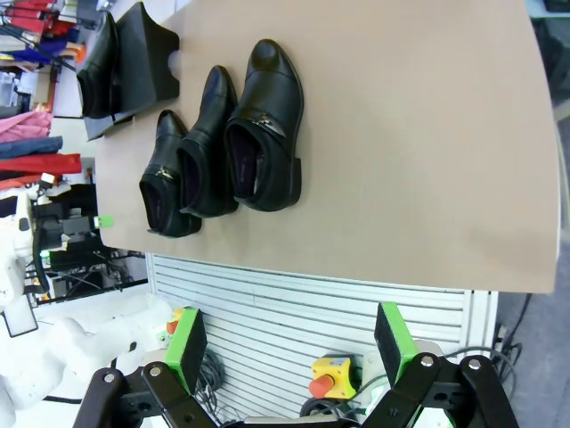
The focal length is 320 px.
### If you stretched a string from the stand near column 147, row 54 straight to the surface at column 350, row 95, how long would it be? In centimeters, please. Reply in plain English.
Measured point to point, the stand near column 147, row 54 and the surface at column 350, row 95 are 44.5 centimetres apart.

### Is the surface at column 466, row 391 at less than 20 centimetres from the camera?
Yes

### What's the distance from my viewpoint to the surface at column 224, row 239? In centimeters, please. Reply in plain English.
The range from the camera to the surface at column 224, row 239 is 59.8 centimetres.

### Find the distance between the shoes near column 263, row 133 and the camera. In centimeters, please. Reply in plain English.
The distance between the lens and the shoes near column 263, row 133 is 41.2 centimetres.

### Depth estimate for the stand near column 147, row 54, please. In centimeters, please. Reply in plain English.
The stand near column 147, row 54 is at a depth of 57.4 centimetres.

### Guess how far the surface at column 449, row 27 is from the lens. In centimeters, please. Reply in plain English.
The photo places the surface at column 449, row 27 at a depth of 31.7 centimetres.

### What's the camera depth reading for the surface at column 515, row 12? In centimeters, please. Reply in plain English.
The camera is separated from the surface at column 515, row 12 by 25.9 centimetres.

### Looking at this photo, would you say the surface at column 350, row 95 is nearer to the camera than the surface at column 256, row 296?
Yes

